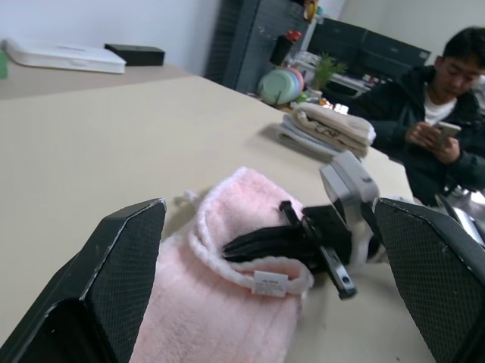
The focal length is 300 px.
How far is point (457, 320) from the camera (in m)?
0.06
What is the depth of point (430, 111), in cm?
118.5
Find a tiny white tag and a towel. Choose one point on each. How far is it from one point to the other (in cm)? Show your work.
Tiny white tag: pixel (270, 283), depth: about 23.1 cm
Towel: pixel (204, 317), depth: about 20.5 cm
Offset in the image plane: about 4.9 cm
Depth offset = 23.1 - 20.5 = 2.6 cm
Distance = sqrt(offset in the image plane^2 + depth offset^2) = sqrt(4.9^2 + 2.6^2) = 5.5 cm
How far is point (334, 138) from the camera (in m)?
0.56
